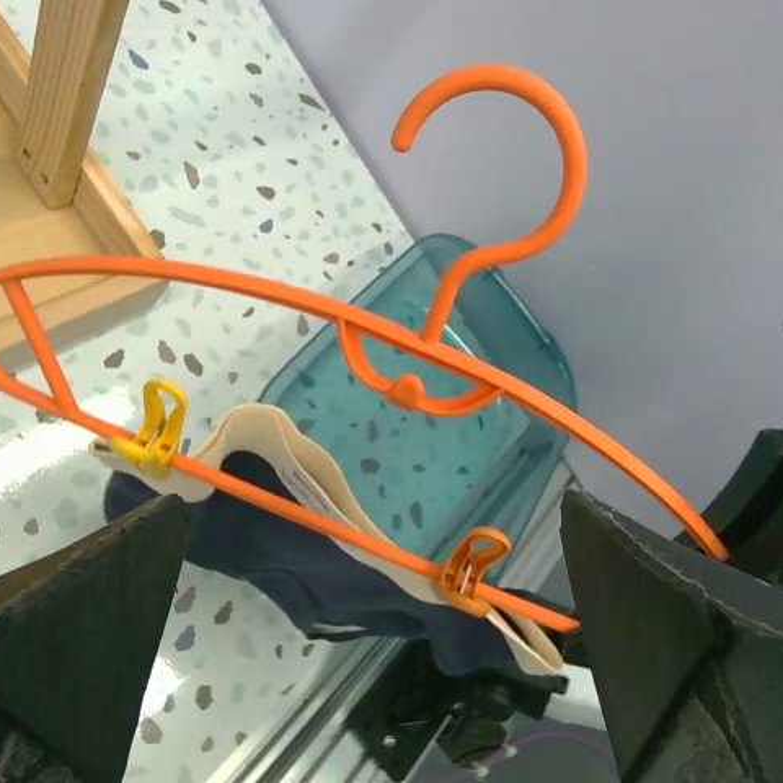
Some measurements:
Estimate the left/right move needed to align the gripper with the orange clip @ x=462, y=571. Give it in inches. Number only. Positive means right.
=> +1.2
Is the navy fabric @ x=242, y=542 rightward of where the gripper currently is? Write 1 for yes and 0 for no.
=> 0
How far forward until the jaws are level with the navy fabric? Give it in inches. Number only.
=> 3.4
